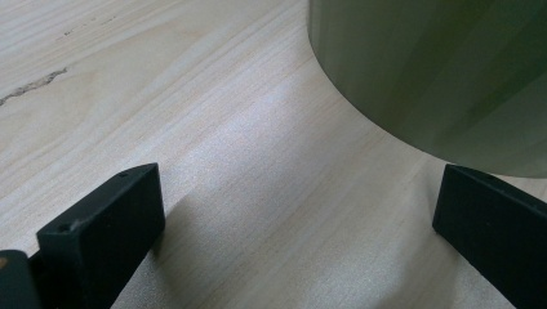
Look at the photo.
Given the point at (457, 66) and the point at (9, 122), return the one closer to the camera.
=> Looks like the point at (457, 66).
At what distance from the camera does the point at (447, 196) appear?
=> It's roughly 8.1cm from the lens.
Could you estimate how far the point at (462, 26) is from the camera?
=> The camera is 6.5cm from the point at (462, 26).
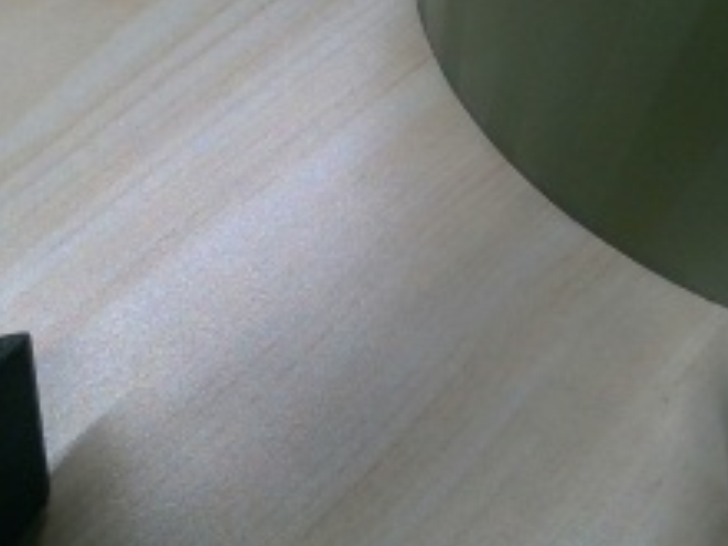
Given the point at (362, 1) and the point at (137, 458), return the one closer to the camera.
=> Looks like the point at (137, 458).
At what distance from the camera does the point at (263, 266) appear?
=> It's roughly 11.2cm from the lens.
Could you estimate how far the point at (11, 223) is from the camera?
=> The camera is 11.4cm from the point at (11, 223).
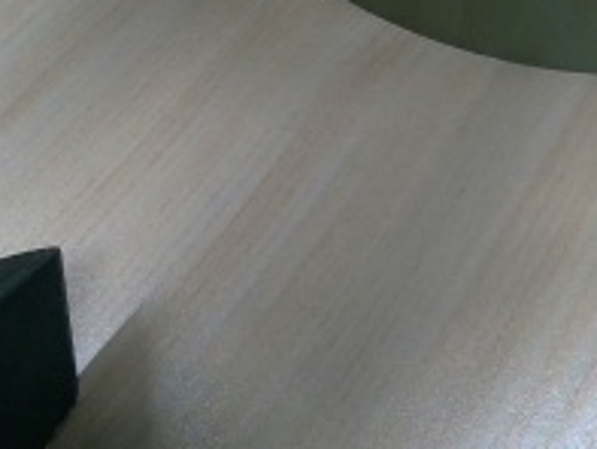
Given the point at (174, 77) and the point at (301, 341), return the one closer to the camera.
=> Looks like the point at (301, 341).
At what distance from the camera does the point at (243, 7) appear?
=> It's roughly 13.2cm from the lens.
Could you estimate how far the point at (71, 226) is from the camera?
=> The camera is 11.2cm from the point at (71, 226).
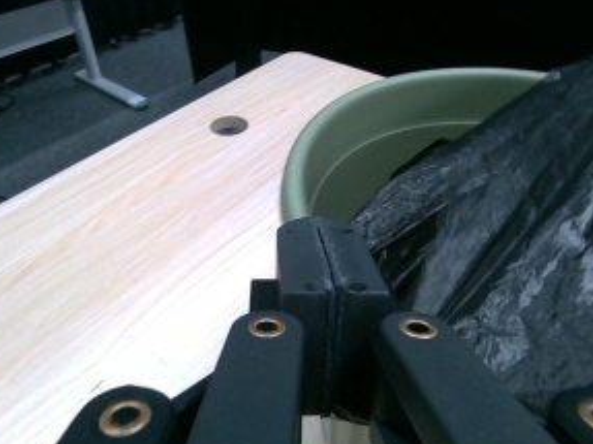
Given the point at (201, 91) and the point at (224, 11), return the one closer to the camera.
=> Looks like the point at (224, 11).
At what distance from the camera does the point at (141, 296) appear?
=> It's roughly 38.0cm from the lens.
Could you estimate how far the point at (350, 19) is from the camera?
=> The camera is 149.4cm from the point at (350, 19).
